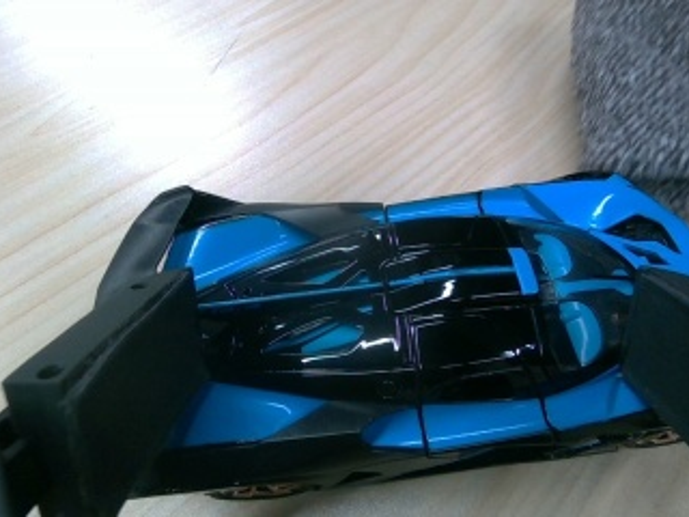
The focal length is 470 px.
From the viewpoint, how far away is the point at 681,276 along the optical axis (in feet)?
0.251

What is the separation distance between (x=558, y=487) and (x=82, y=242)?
15.2cm

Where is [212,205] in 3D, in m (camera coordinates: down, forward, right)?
(-0.012, 0.105, -0.029)

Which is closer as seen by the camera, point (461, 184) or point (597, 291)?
point (597, 291)

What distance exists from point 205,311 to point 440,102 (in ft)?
0.434

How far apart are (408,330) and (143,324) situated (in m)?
0.046

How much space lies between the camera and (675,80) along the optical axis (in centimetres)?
14.0

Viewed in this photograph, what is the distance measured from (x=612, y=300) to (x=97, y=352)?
0.094 m

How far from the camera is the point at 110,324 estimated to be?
6.8cm

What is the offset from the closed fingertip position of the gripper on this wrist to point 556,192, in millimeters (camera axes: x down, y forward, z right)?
(-25, 8, 41)

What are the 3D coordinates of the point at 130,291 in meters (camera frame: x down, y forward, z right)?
(0.005, 0.077, -0.035)

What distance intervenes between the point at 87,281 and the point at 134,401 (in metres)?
0.091

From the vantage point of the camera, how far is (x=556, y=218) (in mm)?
117

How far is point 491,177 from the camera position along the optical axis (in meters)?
0.158

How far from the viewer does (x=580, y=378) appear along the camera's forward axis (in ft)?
0.314

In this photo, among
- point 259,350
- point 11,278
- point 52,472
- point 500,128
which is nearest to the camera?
point 52,472

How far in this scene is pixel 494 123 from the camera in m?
0.173

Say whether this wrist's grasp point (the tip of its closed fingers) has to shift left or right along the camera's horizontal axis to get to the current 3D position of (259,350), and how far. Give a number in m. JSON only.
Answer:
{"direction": "left", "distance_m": 0.030}

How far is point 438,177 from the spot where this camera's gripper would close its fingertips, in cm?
6.1

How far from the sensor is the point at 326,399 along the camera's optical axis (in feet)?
0.298

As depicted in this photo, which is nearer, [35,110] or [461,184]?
[461,184]

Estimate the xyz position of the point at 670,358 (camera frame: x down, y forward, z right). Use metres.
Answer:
(0.016, 0.073, 0.053)

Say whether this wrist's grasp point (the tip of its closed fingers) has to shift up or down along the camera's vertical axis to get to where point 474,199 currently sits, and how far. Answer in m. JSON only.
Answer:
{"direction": "up", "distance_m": 0.023}

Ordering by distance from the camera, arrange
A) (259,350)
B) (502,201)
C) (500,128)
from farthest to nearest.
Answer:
1. (500,128)
2. (502,201)
3. (259,350)

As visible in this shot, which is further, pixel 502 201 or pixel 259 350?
pixel 502 201

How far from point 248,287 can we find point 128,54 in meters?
0.166

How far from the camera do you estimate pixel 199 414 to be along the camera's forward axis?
82 millimetres
